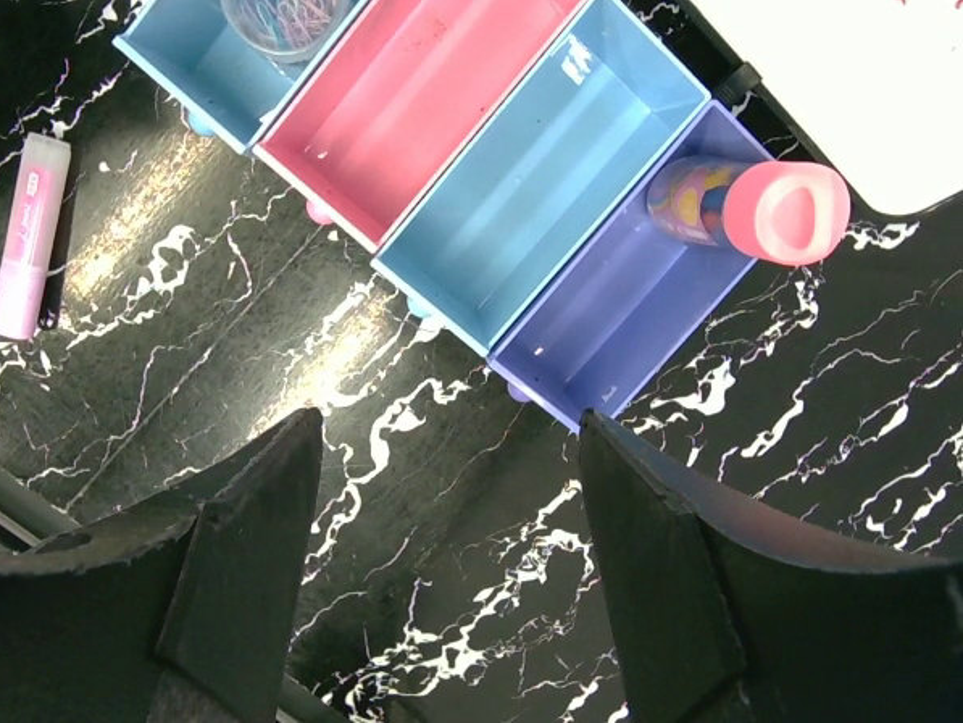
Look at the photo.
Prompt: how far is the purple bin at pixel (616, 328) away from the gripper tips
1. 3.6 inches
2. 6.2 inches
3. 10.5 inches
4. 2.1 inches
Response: 3.

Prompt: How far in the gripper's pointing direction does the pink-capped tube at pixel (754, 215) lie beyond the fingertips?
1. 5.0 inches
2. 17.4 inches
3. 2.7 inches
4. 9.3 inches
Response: 1.

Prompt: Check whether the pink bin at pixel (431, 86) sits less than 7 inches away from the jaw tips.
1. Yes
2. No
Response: 2.

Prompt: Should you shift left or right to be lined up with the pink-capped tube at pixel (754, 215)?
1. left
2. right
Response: 2.

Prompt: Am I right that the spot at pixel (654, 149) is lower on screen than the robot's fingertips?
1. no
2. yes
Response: 1.

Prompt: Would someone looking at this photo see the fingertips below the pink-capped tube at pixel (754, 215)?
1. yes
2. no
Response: 1.

